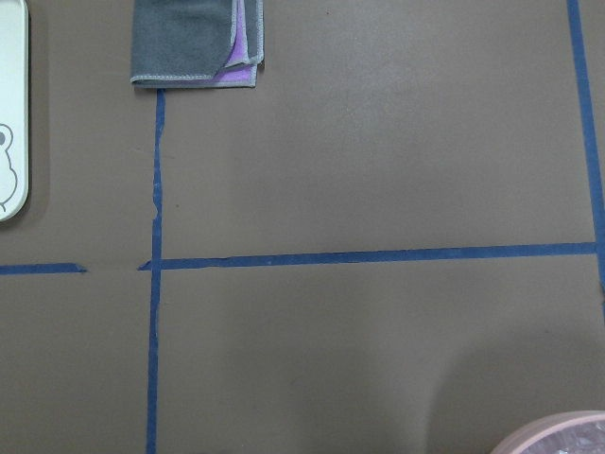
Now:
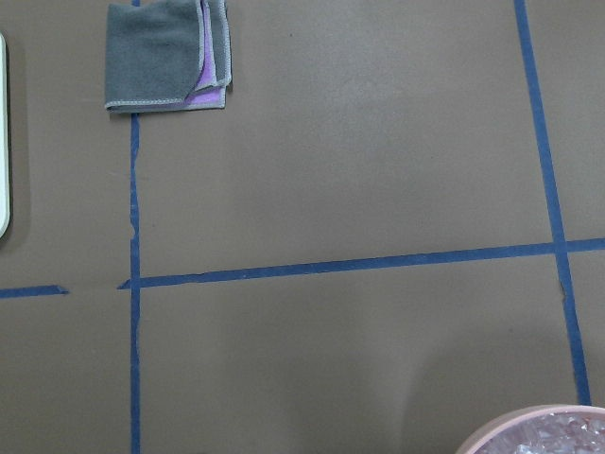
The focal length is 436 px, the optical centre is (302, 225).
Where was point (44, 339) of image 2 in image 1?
[61, 317]
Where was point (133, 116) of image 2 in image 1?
[159, 92]
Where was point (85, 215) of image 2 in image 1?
[106, 192]
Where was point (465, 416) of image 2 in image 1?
[494, 417]
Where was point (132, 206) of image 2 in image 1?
[156, 185]
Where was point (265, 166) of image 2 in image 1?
[295, 150]
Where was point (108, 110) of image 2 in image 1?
[133, 84]
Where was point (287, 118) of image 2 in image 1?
[321, 100]
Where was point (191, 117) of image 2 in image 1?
[220, 95]
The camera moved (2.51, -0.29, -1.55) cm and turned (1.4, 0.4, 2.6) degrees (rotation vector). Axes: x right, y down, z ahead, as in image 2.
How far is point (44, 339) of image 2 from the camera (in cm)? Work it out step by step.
Match in image 1: (61, 317)
Lens distortion: small
With the camera's turn undone = (61, 317) rotated by (-1.4, -0.4, -2.6) degrees = (60, 340)
Disparity in x = 60 - 44 = 16 px
Pixels from centre = 60 - 302 = -242 px
Depth = (focal length * move right - pixels from centre * move ahead) / disparity = (436 * 2.51 - (-242) * (-1.55)) / 16 = (1094.36 - 375.1) / 16 = 719.26 / 16 = 45.0 cm
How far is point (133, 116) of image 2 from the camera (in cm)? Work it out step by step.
Match in image 1: (159, 92)
Lens distortion: small
With the camera's turn undone = (159, 92) rotated by (-1.4, -0.4, -2.6) degrees = (151, 110)
Disparity in x = 151 - 133 = 18 px
Pixels from centre = 151 - 302 = -151 px
Depth = (focal length * move right - pixels from centre * move ahead) / disparity = (436 * 2.51 - (-151) * (-1.55)) / 18 = (1094.36 - 234.05) / 18 = 860.31 / 18 = 47.8 cm
